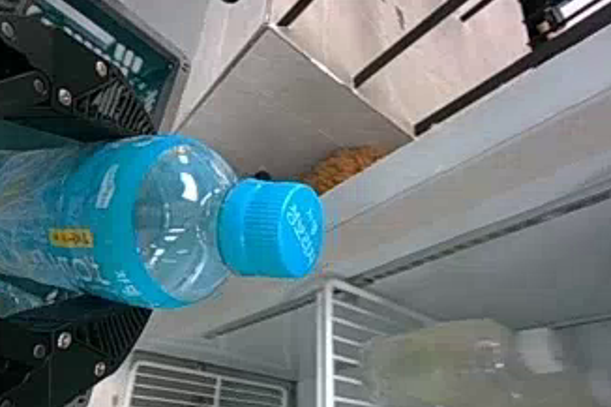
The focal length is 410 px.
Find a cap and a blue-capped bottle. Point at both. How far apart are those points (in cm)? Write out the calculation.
Cap: pixel (270, 212), depth ~ 13.7 cm
Blue-capped bottle: pixel (128, 222), depth ~ 13.3 cm
Difference in the image plane ~ 4.6 cm
Depth difference = 13.7 - 13.3 = 0.4 cm
Straight-line distance = sqrt(difference in the image plane**2 + depth difference**2) = sqrt(4.6**2 + 0.4**2) = 4.6 cm
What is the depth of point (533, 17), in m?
3.89
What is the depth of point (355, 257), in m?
0.37
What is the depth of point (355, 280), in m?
0.40
